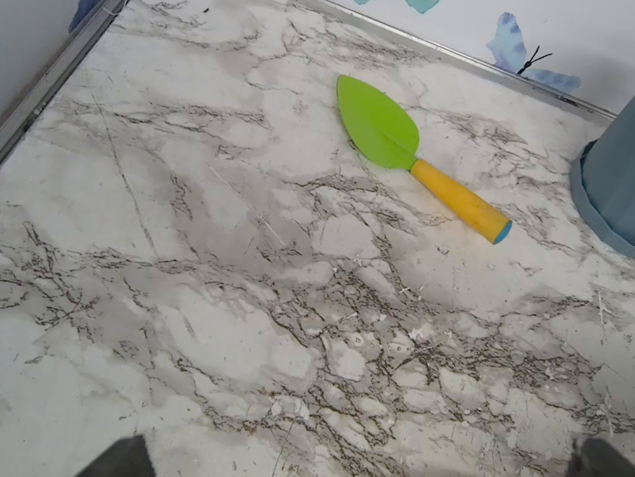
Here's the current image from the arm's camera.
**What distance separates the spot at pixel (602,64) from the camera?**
48.6 cm

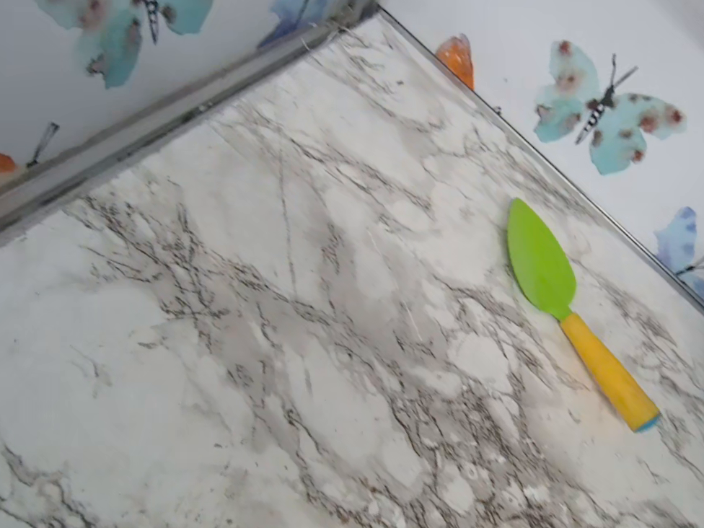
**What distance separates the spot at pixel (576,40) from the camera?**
47.9 cm

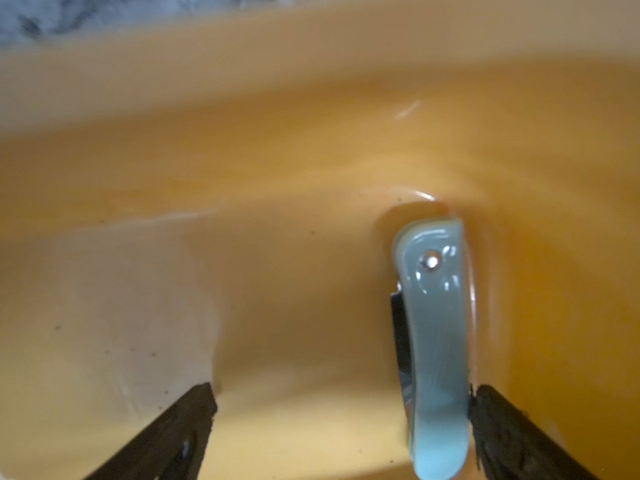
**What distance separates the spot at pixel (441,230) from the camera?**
8.3 cm

